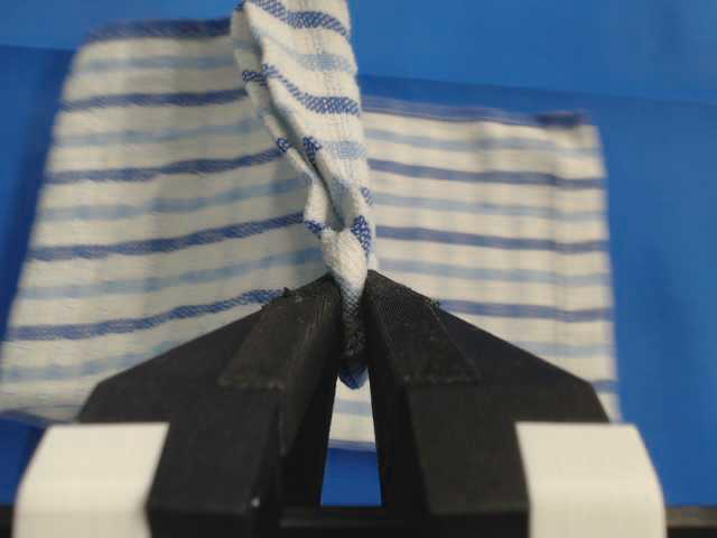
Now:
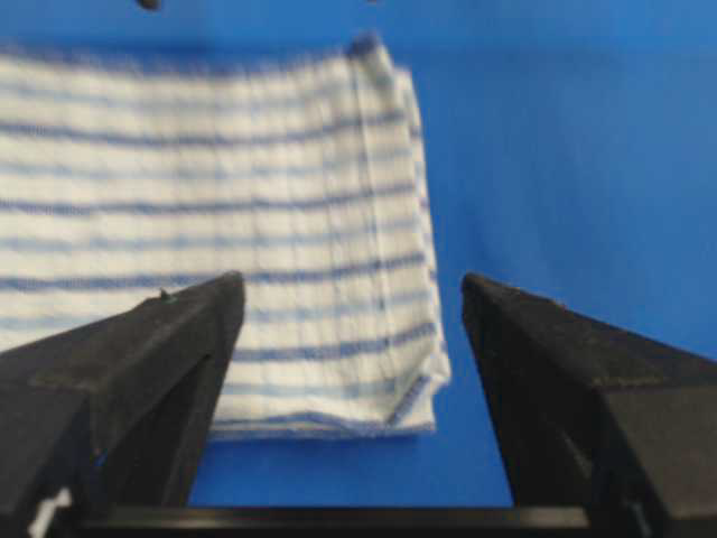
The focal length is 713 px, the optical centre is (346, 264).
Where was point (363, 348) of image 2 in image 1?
hidden
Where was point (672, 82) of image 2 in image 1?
out of view
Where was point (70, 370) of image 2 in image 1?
on the gripper
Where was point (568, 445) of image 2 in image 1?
on the gripper
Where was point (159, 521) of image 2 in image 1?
on the gripper
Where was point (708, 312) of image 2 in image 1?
out of view
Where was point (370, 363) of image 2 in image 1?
hidden
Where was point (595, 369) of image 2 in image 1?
on the gripper
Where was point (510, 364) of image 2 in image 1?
on the gripper
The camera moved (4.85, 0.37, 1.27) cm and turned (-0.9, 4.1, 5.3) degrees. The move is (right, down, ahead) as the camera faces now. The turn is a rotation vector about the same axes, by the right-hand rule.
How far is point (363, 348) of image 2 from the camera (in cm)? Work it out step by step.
Same point in image 1: hidden, so can't triangulate
Depth ≈ 23.6 cm
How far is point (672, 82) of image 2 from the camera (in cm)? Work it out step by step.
Same point in image 1: out of view, so can't triangulate
Depth ≈ 29.9 cm
